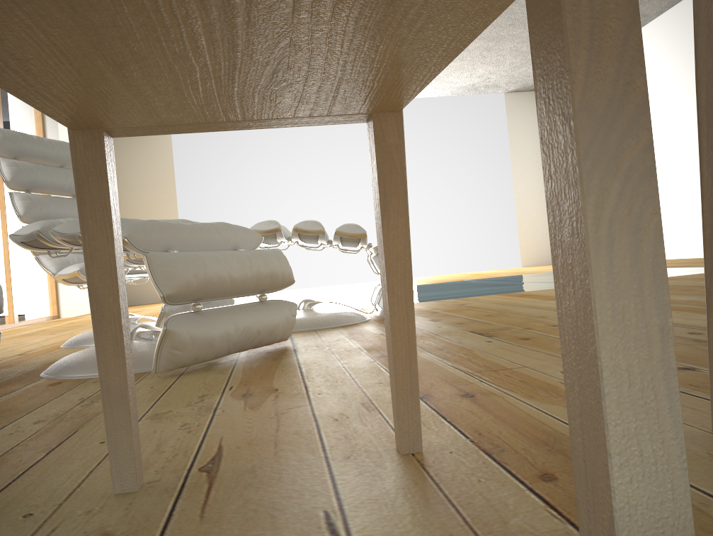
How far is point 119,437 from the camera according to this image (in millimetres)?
681

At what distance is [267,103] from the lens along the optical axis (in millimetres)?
607

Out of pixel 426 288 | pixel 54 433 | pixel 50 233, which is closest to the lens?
pixel 54 433

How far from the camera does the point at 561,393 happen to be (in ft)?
3.15

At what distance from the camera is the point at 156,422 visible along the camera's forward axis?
1.03 metres

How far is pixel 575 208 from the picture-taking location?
0.99ft

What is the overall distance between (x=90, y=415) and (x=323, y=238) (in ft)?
4.44

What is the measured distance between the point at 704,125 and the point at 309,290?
676 centimetres

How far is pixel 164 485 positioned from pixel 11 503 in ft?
0.54

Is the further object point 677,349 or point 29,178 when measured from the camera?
point 29,178

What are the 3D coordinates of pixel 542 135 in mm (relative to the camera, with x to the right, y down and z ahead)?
(98, -70, 329)

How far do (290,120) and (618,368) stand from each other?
1.58ft

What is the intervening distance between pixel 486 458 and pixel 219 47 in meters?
0.50

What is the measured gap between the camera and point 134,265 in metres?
2.52

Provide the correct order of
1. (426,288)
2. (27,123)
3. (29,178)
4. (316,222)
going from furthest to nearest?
(27,123)
(426,288)
(29,178)
(316,222)

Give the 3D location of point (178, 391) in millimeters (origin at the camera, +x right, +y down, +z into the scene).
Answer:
(-368, 254, 1308)

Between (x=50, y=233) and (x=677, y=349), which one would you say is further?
(x=50, y=233)

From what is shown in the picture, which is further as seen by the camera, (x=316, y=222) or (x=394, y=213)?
(x=316, y=222)

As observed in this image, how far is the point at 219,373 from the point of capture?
149 cm

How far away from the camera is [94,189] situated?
65cm

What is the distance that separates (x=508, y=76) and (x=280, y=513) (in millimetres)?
8021

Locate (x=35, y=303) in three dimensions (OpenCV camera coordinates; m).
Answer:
(-2.76, 0.30, 5.41)

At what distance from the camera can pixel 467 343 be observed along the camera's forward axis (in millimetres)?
1610
